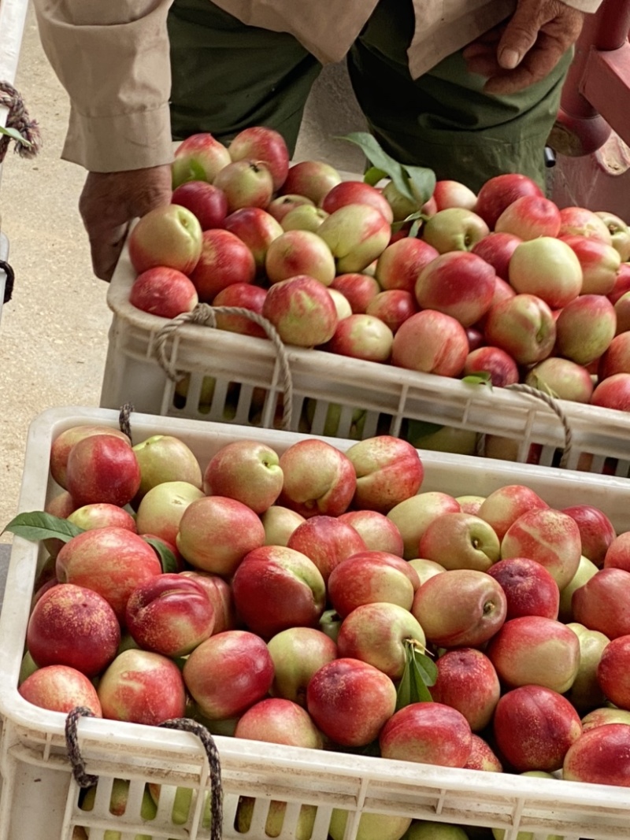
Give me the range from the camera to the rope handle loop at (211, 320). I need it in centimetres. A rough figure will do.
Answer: 135 cm
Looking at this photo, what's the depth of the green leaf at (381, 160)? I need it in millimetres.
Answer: 1544 mm
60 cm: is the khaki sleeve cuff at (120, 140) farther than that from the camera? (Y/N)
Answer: Y
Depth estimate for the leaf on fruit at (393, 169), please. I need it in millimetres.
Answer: 1541 mm
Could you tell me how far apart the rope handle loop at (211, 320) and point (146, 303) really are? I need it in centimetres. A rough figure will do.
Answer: 5 cm
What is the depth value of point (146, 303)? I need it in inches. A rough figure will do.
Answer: 53 in
